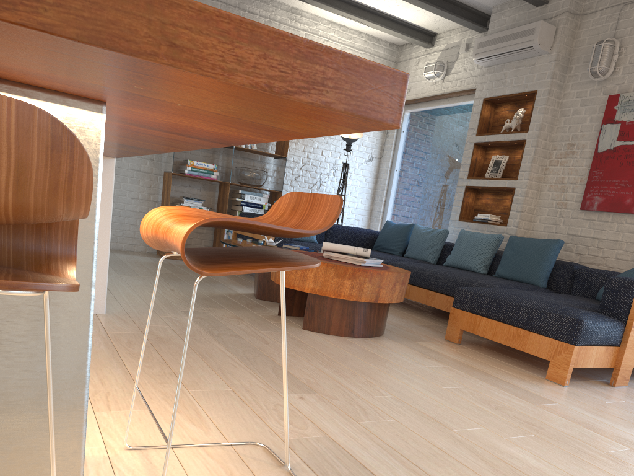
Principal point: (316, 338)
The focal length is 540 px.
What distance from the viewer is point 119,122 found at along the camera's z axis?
1.20 meters

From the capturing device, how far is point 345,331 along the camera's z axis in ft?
11.2

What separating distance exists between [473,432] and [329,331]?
1486 millimetres

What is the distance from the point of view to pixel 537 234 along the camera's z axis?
518cm

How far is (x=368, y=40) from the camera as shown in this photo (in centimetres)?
689

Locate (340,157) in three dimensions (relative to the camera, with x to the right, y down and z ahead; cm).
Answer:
(31, -240, 713)

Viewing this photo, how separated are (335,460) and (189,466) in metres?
0.44

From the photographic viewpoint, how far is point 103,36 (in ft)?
1.83

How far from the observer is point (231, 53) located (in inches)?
24.5

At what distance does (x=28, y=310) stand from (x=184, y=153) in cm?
572

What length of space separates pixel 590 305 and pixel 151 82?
134 inches

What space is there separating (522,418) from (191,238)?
16.5 feet

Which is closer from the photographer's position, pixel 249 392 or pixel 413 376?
pixel 249 392

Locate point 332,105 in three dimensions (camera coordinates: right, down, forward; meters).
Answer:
(0.02, -0.30, 0.70)

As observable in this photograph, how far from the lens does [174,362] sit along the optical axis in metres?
2.36

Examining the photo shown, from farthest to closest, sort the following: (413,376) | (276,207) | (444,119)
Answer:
(444,119), (413,376), (276,207)

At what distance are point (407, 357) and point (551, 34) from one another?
3665mm

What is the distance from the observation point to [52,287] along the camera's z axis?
20.6 inches

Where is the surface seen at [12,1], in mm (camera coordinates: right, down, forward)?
(-290, -321, 515)

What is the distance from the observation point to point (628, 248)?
174 inches

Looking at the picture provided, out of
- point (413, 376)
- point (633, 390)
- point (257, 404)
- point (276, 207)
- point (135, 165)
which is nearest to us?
point (276, 207)

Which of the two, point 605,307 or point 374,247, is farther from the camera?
point 374,247

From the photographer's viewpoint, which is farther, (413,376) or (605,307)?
(605,307)
